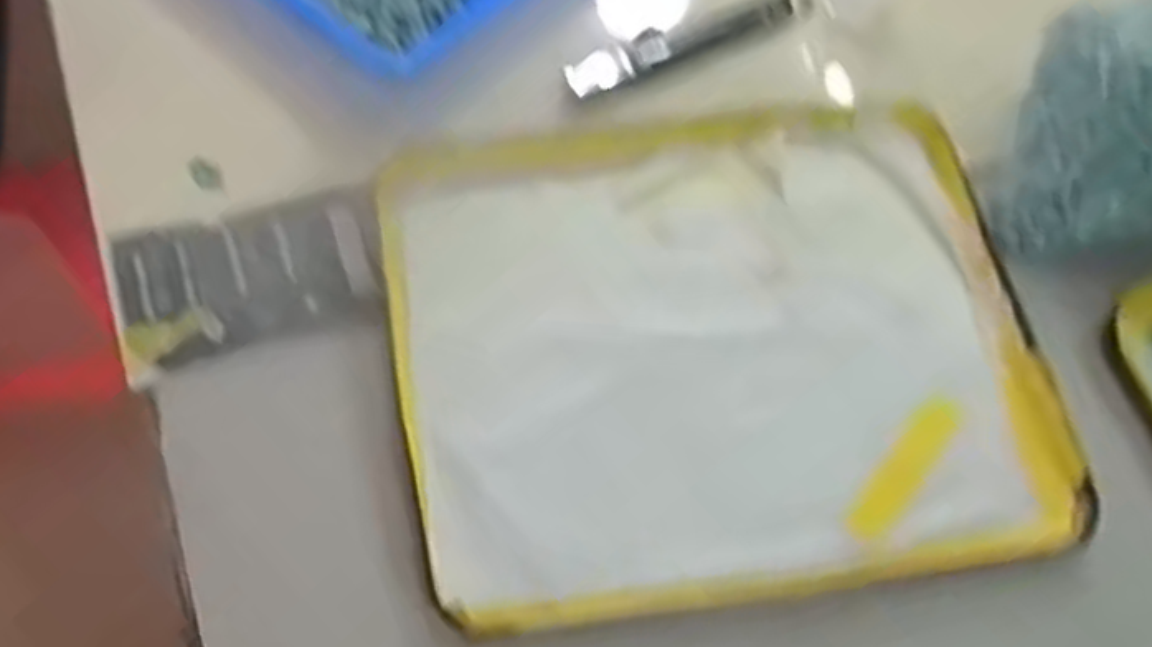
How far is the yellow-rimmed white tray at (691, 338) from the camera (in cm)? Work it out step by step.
Endpoints: (396, 406), (1027, 320)
Physical size ~ 24.9 cm
Size in pixels = sqrt((1027 - 396)**2 + (406 - 320)**2) = 637 px
Focal length ~ 1080 px
Distance from the camera = focal length * physical size / size in pixels = 1080 * 24.9 / 637 = 42.2 cm
